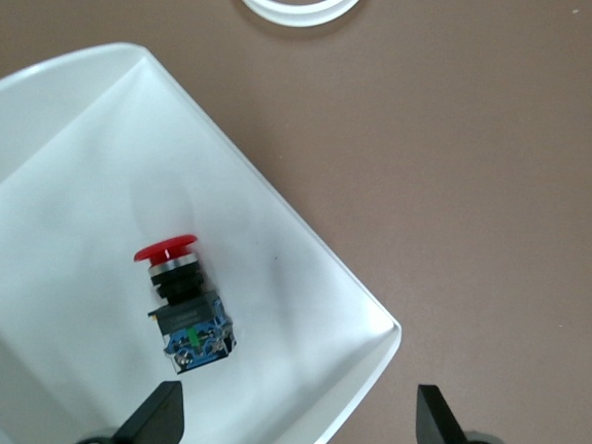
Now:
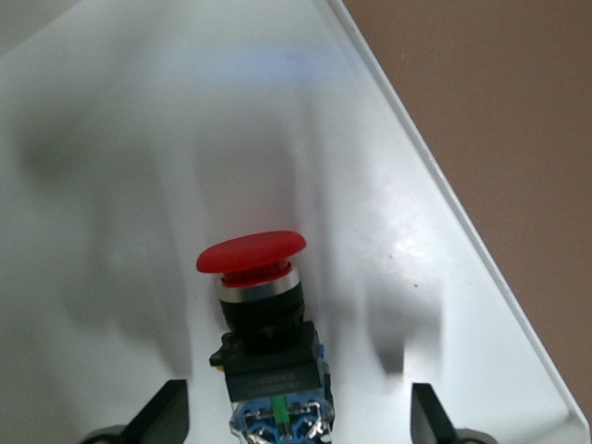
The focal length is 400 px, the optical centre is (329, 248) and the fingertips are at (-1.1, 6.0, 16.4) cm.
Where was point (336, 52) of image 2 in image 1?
[203, 134]
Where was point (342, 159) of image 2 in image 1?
[217, 190]
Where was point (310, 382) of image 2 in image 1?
[206, 315]
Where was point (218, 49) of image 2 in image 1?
[137, 144]
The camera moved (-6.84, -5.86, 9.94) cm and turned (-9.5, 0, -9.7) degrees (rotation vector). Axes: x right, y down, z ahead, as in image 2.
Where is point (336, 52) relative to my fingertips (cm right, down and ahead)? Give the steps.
Same point in image 1: (203, 134)
Lens distortion: small
With the camera's turn undone = (203, 134) rotated by (9.5, 0, 9.7) degrees = (223, 37)
Shift in x = 223 - 336 = -113 px
Pixels from centre = 223 - 329 = -106 px
Depth = (focal length · move right - pixels from centre · move ahead) / shift = (400 · (-6.84) - (-106) · 9.94) / (-113) = (-2736 - (-1053.64)) / (-113) = -1682.36 / (-113) = 14.9 cm
Right of the camera = (x - centre x) · depth / focal length = (336 - 329) · 14.9 / 400 = 0.3 cm
Down from the camera = (y - centre y) · depth / focal length = (52 - 248) · 14.9 / 400 = -7.3 cm
From the fingertips = (right, down, depth) - fingertips = (0.3, -7.3, 14.9) - (-1.1, 6.0, 16.4) = (1.4, -13.3, -1.5) cm
If I closed now, would that point be between the fingertips? no
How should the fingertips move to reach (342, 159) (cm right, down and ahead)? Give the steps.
Same point in image 1: (217, 190)
Lens distortion: small
With the camera's turn undone = (217, 190) rotated by (9.5, 0, 9.7) degrees = (230, 101)
Shift in x = 230 - 342 = -112 px
Pixels from centre = 230 - 329 = -99 px
Depth = (focal length · move right - pixels from centre · move ahead) / shift = (400 · (-6.84) - (-99) · 9.94) / (-112) = (-2736 - (-984.06)) / (-112) = -1751.94 / (-112) = 15.6 cm
Right of the camera = (x - centre x) · depth / focal length = (342 - 329) · 15.6 / 400 = 0.5 cm
Down from the camera = (y - centre y) · depth / focal length = (159 - 248) · 15.6 / 400 = -3.5 cm
From the fingertips = (right, down, depth) - fingertips = (0.5, -3.5, 15.6) - (-1.1, 6.0, 16.4) = (1.6, -9.5, -0.8) cm
If I closed now, would that point be between the fingertips? no
